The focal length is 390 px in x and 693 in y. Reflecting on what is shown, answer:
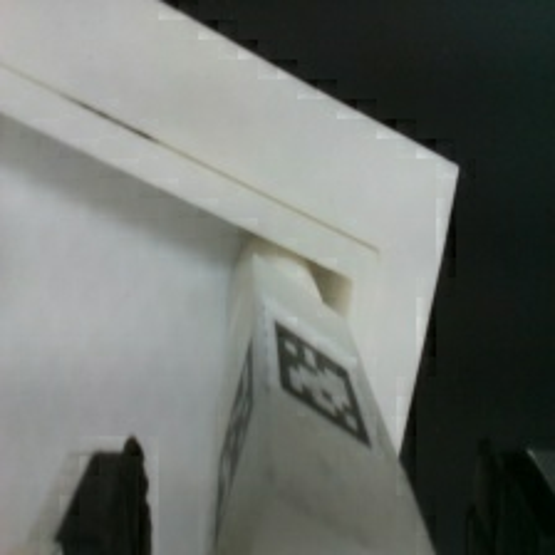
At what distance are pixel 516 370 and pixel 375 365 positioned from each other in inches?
3.04

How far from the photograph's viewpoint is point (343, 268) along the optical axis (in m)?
0.12

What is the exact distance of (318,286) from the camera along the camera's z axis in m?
0.13

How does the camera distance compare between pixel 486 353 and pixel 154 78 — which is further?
pixel 486 353

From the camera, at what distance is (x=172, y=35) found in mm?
110

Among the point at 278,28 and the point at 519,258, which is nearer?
the point at 278,28

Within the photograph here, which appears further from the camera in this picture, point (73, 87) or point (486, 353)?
point (486, 353)

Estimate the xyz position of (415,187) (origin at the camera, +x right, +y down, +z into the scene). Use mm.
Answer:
(41, -15, 122)

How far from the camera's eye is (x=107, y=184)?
0.449 ft

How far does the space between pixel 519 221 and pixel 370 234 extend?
2.94 inches

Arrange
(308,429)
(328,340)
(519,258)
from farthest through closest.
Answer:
1. (519,258)
2. (328,340)
3. (308,429)

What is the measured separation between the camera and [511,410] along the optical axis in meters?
0.17

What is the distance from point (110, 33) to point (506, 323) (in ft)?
0.52

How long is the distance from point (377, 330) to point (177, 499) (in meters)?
0.09

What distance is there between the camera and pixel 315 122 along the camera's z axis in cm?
11.6

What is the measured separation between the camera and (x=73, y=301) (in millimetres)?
142

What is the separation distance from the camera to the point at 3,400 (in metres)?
0.14

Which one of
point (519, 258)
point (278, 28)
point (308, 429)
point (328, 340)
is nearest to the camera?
point (308, 429)

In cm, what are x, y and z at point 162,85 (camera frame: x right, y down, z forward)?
(-3.4, -3.0, 11.2)

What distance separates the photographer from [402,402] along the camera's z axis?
131 millimetres

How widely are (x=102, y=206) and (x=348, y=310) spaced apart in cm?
8.7

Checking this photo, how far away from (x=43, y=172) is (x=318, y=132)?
94 millimetres

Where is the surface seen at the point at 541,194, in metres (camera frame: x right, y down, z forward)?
(0.103, -0.017, 0.155)
